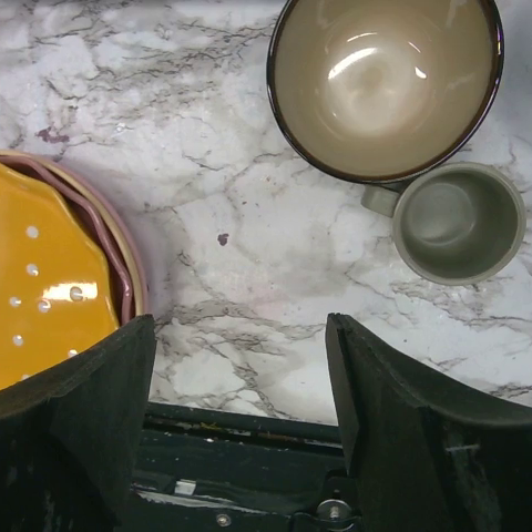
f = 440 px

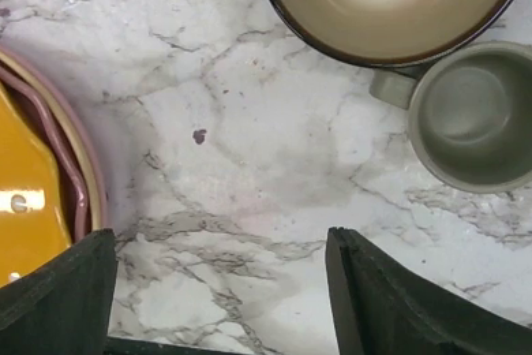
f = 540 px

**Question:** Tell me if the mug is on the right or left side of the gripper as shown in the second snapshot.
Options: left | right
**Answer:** right

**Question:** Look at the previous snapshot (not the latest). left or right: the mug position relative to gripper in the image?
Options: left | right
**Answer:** right

